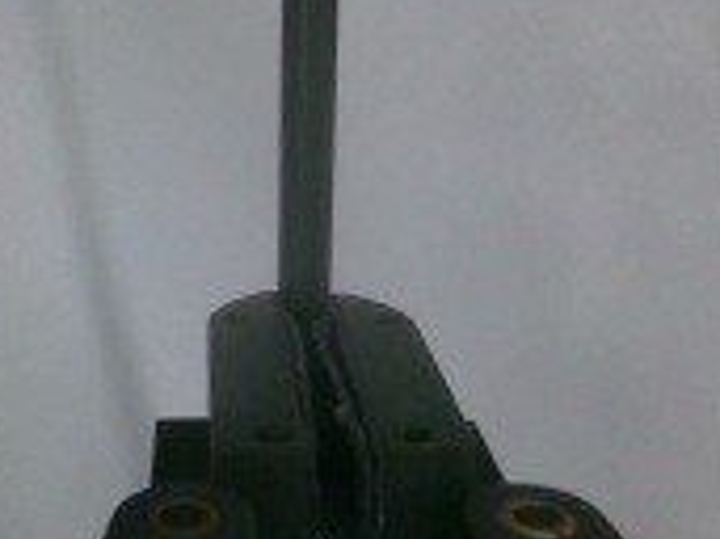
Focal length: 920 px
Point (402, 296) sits 21.3 cm from the camera.
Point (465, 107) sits 23.4 cm from the camera.
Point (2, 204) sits 20.6 cm from the camera.
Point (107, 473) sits 18.8 cm from the camera.
